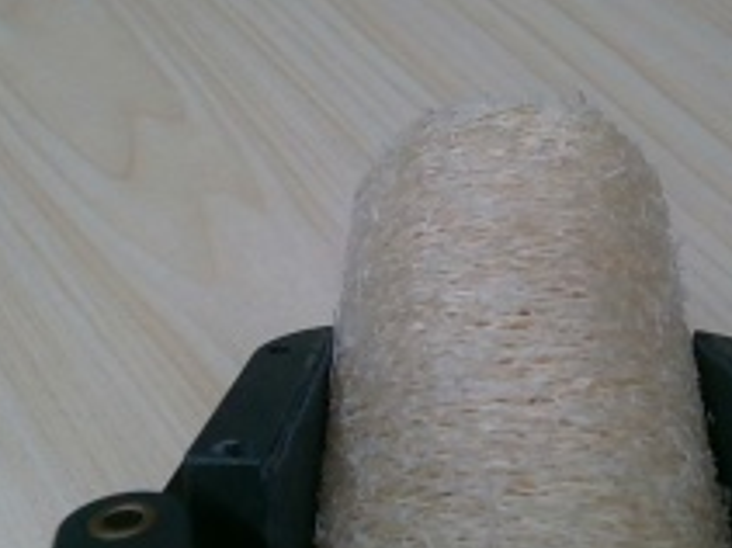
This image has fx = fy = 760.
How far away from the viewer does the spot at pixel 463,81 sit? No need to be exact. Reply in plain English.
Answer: Measured from the camera, the spot at pixel 463,81 is 22 cm away.
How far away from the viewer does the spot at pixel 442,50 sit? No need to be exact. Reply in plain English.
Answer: Measured from the camera, the spot at pixel 442,50 is 22 cm away.
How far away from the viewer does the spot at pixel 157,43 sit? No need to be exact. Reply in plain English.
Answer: Measured from the camera, the spot at pixel 157,43 is 23 cm away.
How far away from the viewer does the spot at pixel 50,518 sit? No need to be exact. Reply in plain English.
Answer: Measured from the camera, the spot at pixel 50,518 is 15 cm away.
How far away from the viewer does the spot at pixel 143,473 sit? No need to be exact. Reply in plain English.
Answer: Measured from the camera, the spot at pixel 143,473 is 16 cm away.
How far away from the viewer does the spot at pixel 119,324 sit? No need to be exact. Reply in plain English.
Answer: Measured from the camera, the spot at pixel 119,324 is 18 cm away.
